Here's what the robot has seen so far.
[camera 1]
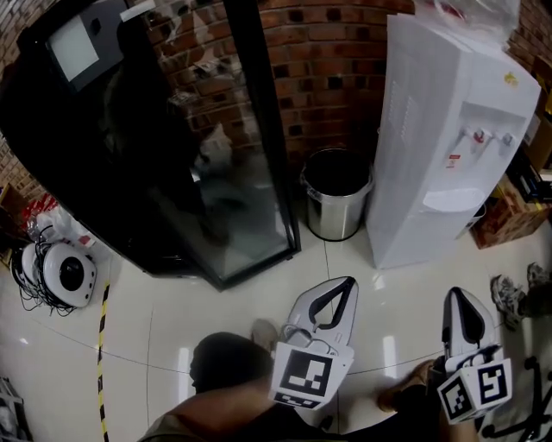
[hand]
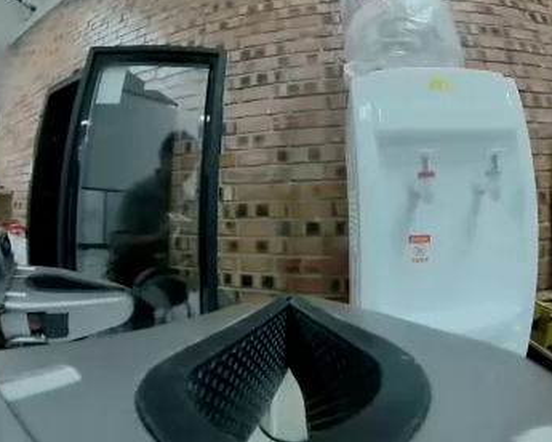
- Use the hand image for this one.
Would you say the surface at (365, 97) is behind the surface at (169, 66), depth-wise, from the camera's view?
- No.
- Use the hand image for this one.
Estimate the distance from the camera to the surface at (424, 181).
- The camera is separated from the surface at (424, 181) by 0.290 metres.
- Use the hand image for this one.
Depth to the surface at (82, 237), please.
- From the lens, the surface at (82, 237) is about 0.498 metres away.
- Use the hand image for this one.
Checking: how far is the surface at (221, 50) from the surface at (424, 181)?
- Measured in 3D, the distance from the surface at (221, 50) to the surface at (424, 181) is 0.561 metres.
